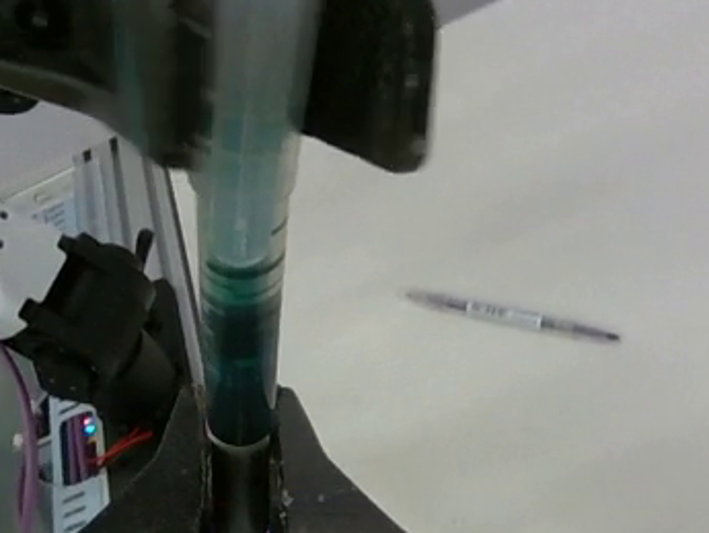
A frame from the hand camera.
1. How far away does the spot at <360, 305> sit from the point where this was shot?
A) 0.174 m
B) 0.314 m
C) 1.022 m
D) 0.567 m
D) 0.567 m
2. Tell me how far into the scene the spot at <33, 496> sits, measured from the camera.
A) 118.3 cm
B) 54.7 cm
B) 54.7 cm
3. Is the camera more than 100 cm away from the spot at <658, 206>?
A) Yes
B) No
B) No
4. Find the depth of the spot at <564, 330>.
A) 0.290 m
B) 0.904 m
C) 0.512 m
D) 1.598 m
C) 0.512 m
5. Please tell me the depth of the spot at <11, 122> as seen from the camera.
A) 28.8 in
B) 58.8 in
A) 28.8 in
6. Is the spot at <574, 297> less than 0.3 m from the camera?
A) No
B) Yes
A) No
